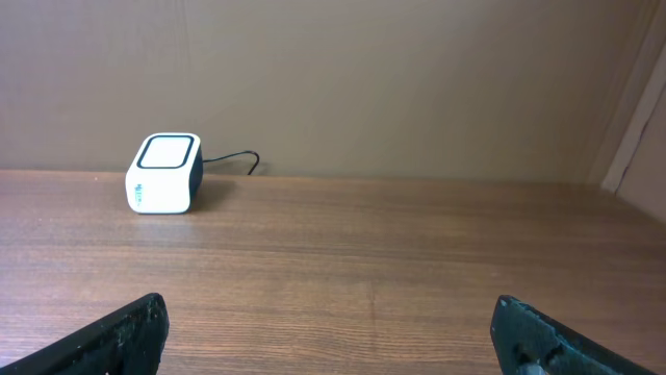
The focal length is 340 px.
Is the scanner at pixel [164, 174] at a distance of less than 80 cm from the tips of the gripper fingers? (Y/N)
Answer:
Y
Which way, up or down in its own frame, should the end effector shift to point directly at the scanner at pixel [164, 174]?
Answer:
down
